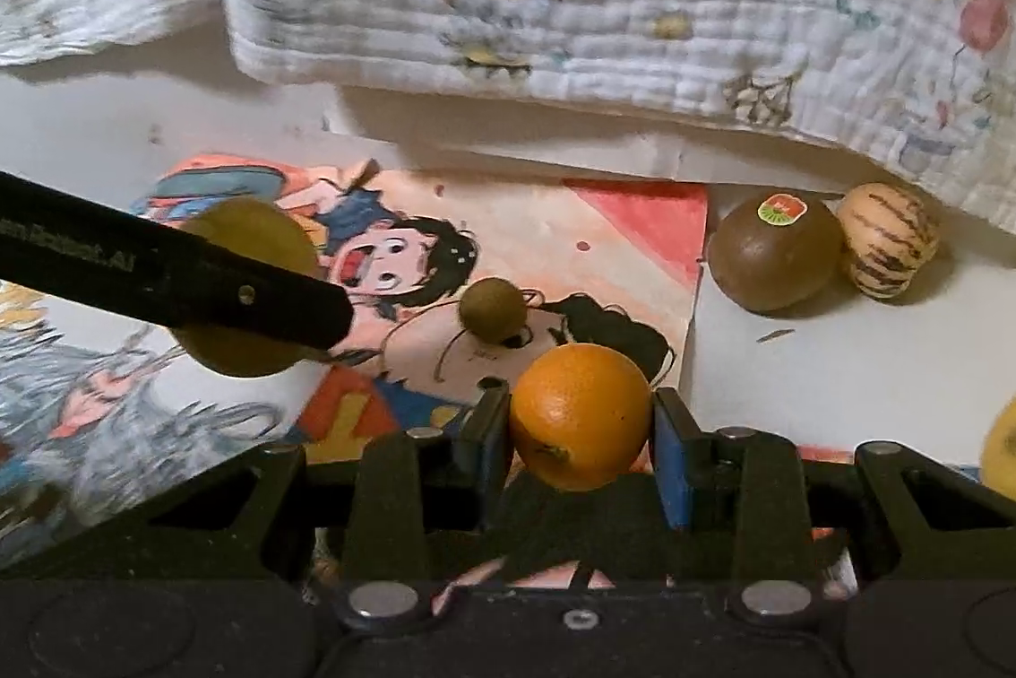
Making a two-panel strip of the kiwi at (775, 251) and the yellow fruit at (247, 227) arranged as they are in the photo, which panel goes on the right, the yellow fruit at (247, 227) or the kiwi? the kiwi
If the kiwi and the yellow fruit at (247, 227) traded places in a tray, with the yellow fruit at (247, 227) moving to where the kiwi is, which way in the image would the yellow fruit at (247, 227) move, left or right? right
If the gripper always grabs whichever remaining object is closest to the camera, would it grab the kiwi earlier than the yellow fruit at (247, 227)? no
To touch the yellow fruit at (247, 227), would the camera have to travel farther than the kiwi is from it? no
